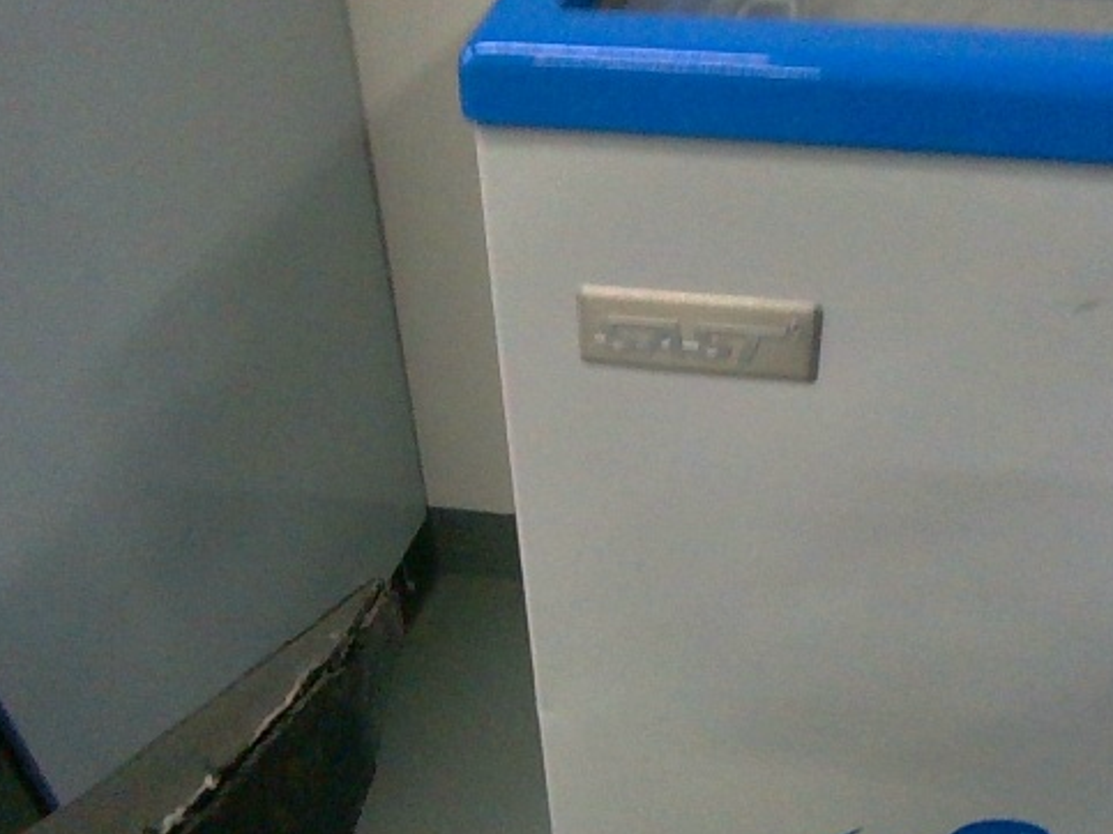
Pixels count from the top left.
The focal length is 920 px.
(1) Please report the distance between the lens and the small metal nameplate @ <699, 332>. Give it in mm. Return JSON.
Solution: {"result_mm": 278}
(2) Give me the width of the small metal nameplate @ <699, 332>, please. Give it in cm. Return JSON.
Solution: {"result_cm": 2.6}
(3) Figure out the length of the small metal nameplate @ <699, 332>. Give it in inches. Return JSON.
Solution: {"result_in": 2.9}
